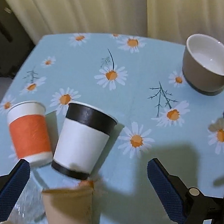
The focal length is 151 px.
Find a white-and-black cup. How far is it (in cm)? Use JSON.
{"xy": [83, 142], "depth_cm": 17.8}
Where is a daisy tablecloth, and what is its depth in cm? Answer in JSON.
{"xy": [140, 92], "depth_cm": 24.8}
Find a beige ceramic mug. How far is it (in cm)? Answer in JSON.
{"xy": [208, 65], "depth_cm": 20.8}
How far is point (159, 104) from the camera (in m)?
0.231
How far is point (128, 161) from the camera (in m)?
0.210
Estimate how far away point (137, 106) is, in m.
0.240
